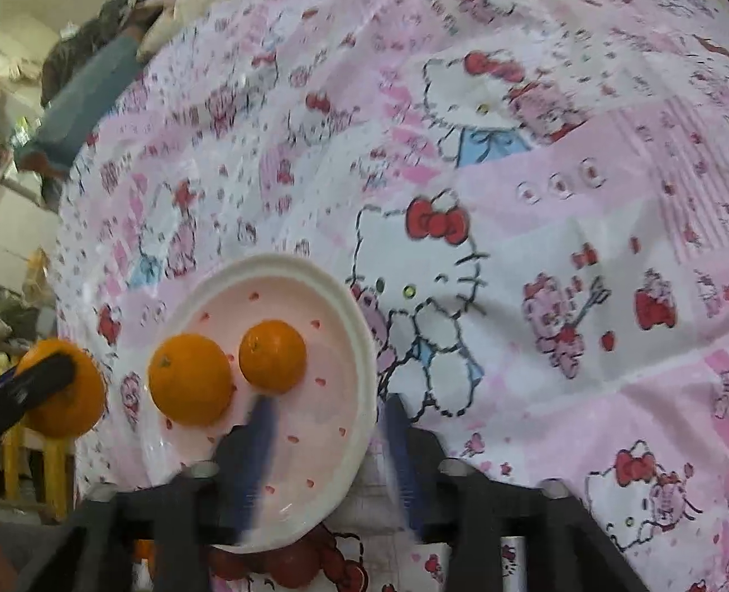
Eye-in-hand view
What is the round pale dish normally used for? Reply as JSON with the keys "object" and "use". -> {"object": "round pale dish", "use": "holding or serving food"}
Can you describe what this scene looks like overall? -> A round, pale dish with two orange fruits on it rests on a pink and white cloth covered in cartoon cats, hearts and bows. Another round orange item is at the left edge beside a dark gripper part, and blurry dark gripper fingers reach in from the bottom. Some round reddish things are partly visible below the dish, and the background at the upper left is cluttered.
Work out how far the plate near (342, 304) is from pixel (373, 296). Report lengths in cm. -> 1.9 centimetres
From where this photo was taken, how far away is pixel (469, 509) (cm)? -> 6.2 centimetres
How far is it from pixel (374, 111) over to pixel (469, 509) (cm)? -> 28.7 centimetres
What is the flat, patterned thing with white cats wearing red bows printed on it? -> It is a cloth or sheet with a cartoon cat print.
